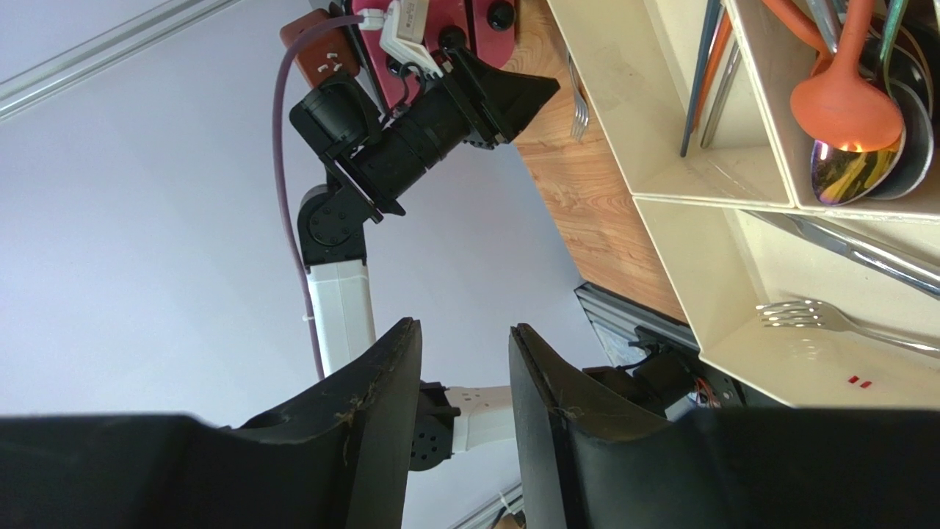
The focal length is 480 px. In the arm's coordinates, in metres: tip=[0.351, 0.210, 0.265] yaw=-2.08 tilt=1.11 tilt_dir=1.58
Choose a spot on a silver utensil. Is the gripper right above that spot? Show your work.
Silver utensil: at (847, 243)
Spot straight below the gripper: (904, 63)
Offset right in the image ≈ 0.067 m (as if seen from straight overhead; perspective puts the point's pixel left of the landing spot)
Offset up in the image ≈ -0.145 m
Image right, in the arm's axes = (cos(yaw), sin(yaw)) = (cos(-2.08), sin(-2.08)) = (-0.487, -0.873)
Image up, in the arm's axes = (-sin(yaw), cos(yaw)) = (0.873, -0.487)
Move = offset right · image right + offset up · image up = 0.067 · (-0.487, -0.873) + (-0.145) · (0.873, -0.487) = (-0.159, 0.012) m
New position = tip + move = (0.351, 0.210) + (-0.159, 0.012) = (0.192, 0.222) m
Length of the move = √((-0.159)² + 0.012²) = 0.159 m
Lined up (within 0.02 m)? 0.159 ≥ 0.02, so no
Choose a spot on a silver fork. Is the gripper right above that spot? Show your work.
Silver fork: at (804, 313)
Spot straight below the gripper: (904, 63)
Offset right in the image ≈ 0.109 m (as if seen from straight overhead; perspective puts the point's pixel left of the landing spot)
Offset up in the image ≈ -0.228 m
Image right, in the arm's axes = (cos(yaw), sin(yaw)) = (cos(-2.08), sin(-2.08)) = (-0.487, -0.873)
Image up, in the arm's axes = (-sin(yaw), cos(yaw)) = (0.873, -0.487)
Move = offset right · image right + offset up · image up = 0.109 · (-0.487, -0.873) + (-0.228) · (0.873, -0.487) = (-0.252, 0.016) m
New position = tip + move = (0.351, 0.210) + (-0.252, 0.016) = (0.099, 0.226) m
Length of the move = √((-0.252)² + 0.016²) = 0.253 m
Lined up (within 0.02 m)? 0.253 ≥ 0.02, so no
